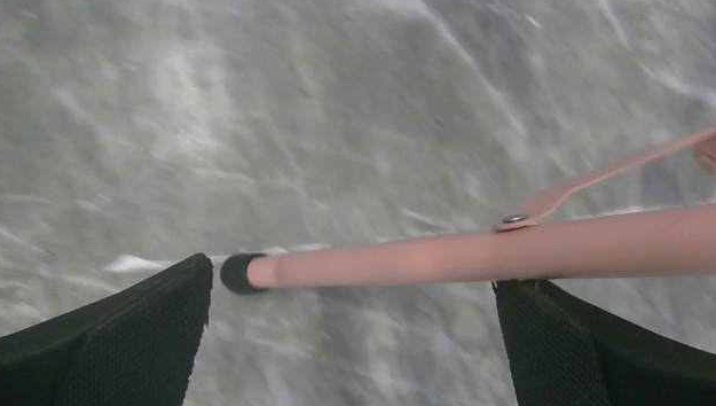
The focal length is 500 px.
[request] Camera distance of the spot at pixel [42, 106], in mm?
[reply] The spot at pixel [42, 106] sits about 238 millimetres away.
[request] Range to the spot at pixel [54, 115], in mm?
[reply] Close to 238 millimetres.
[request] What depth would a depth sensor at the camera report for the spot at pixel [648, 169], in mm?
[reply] The depth is 247 millimetres.
